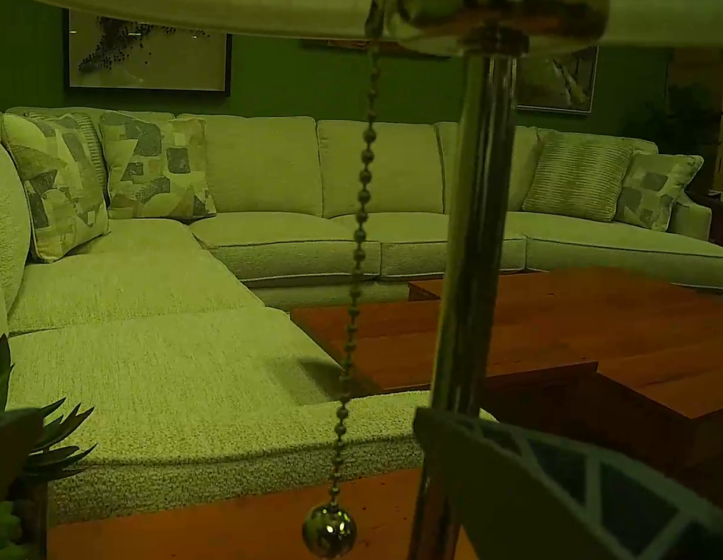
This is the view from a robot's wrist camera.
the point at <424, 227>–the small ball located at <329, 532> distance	235.0 centimetres
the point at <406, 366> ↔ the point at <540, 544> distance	68.8 centimetres
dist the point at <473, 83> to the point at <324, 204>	248.5 centimetres
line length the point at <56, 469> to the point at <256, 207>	215.3 centimetres
